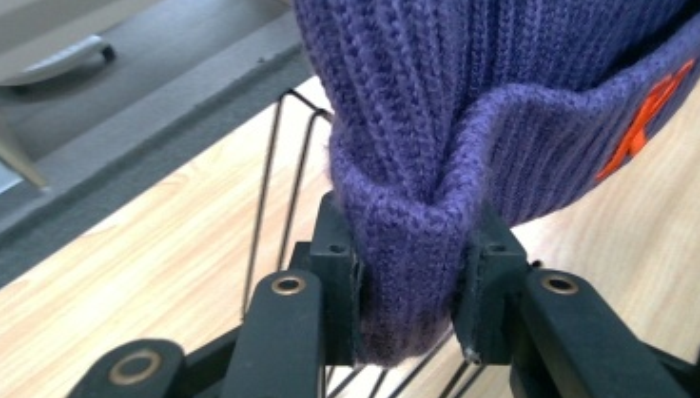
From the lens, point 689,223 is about 34 cm away.
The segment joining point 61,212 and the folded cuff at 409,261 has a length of 141 cm.
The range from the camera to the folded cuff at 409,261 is 7 cm.
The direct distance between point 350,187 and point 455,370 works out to 27 cm.
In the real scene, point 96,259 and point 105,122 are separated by 121 cm, point to point.
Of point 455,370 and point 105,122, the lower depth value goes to point 455,370.
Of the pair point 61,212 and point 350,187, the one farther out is point 61,212.
